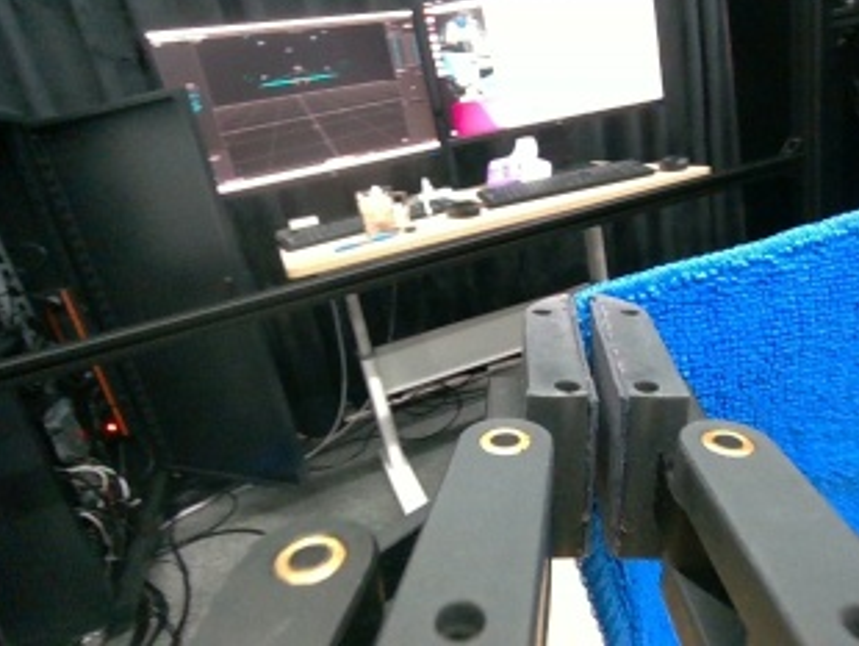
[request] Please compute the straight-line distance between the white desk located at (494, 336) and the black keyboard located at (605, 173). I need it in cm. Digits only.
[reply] 60.3
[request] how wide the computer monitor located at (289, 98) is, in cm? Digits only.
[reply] 34.4
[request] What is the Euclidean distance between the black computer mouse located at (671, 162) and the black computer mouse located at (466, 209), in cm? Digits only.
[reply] 54.6
